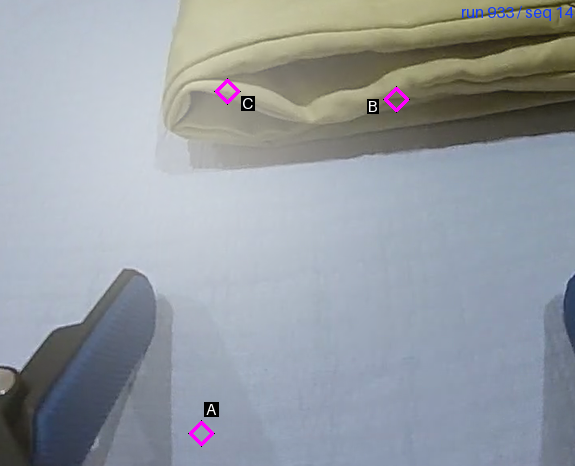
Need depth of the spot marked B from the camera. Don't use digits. five inches
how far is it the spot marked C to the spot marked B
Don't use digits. two inches
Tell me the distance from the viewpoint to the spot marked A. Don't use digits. four inches
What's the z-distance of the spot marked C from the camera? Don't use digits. five inches
